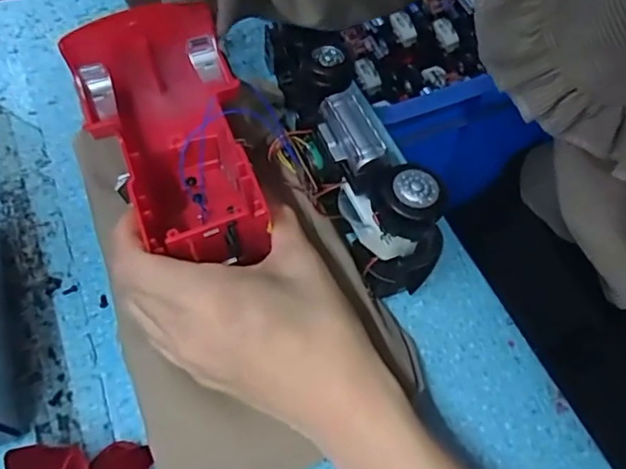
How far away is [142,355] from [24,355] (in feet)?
0.262

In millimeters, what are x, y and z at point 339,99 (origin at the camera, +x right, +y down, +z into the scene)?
(15, -76, 297)

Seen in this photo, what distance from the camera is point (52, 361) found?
1.034 feet

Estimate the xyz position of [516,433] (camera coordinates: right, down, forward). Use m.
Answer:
(0.105, 0.100, 0.290)

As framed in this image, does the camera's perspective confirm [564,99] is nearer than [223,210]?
Yes

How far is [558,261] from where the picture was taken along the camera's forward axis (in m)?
0.574

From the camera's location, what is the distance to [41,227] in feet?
1.156

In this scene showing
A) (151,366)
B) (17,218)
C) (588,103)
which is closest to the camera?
(588,103)

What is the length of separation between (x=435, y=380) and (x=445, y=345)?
0.020 m

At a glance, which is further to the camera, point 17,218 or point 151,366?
point 17,218

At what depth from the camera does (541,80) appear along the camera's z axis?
217mm

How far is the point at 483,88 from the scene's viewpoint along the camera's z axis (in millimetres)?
413

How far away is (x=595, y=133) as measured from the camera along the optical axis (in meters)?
0.230

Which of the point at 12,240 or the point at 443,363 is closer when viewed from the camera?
the point at 443,363

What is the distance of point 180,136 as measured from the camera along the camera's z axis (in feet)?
0.967

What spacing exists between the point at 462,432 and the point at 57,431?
7.99 inches

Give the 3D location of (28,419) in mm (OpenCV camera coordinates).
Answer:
(-140, 89, 300)

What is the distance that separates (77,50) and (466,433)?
27.3 cm

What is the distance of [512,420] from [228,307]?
164mm

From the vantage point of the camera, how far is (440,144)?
0.474 metres

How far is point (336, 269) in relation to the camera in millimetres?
303

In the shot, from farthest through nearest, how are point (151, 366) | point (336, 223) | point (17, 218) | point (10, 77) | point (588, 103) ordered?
point (10, 77) → point (17, 218) → point (336, 223) → point (151, 366) → point (588, 103)

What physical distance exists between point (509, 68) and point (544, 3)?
31mm
